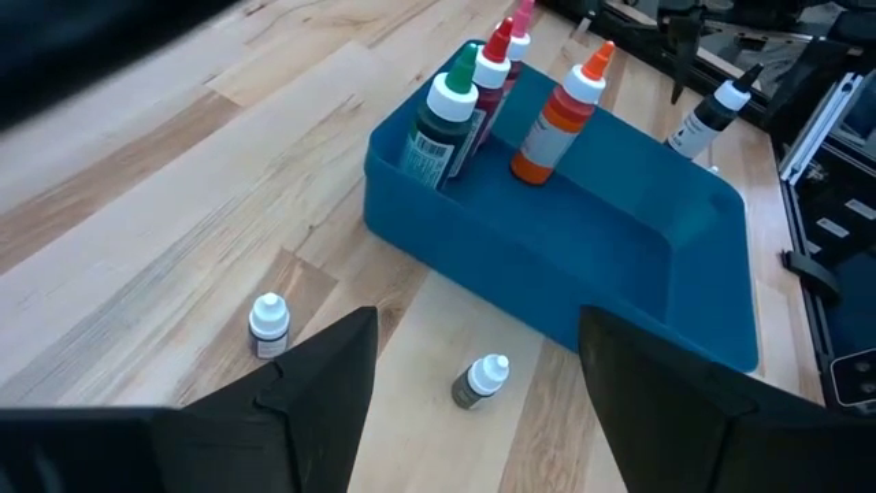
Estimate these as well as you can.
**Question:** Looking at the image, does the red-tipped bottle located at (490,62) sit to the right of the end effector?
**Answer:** yes

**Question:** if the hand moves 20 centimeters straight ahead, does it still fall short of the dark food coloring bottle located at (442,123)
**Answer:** no

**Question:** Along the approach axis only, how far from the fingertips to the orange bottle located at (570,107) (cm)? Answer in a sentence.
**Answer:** Only counting the approach direction, the orange bottle located at (570,107) is forward of the fingertip plane by 24.0 centimeters.

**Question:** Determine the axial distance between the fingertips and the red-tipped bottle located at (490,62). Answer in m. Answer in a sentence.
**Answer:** The forward offset of the red-tipped bottle located at (490,62) from the gripper's fingertips along the approach axis is 0.206 meters.

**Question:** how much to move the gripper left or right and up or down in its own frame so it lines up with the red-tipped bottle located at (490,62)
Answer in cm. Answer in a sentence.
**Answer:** Aligning the claw with the red-tipped bottle located at (490,62) in the end effector's frame takes 2.0 centimeters right and 7.2 centimeters up.

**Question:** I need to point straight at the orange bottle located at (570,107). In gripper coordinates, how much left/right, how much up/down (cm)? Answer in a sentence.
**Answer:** Aligning the claw with the orange bottle located at (570,107) in the gripper's frame takes 8.2 centimeters right and 4.4 centimeters up.

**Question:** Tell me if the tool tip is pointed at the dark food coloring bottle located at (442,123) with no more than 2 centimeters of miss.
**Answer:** no

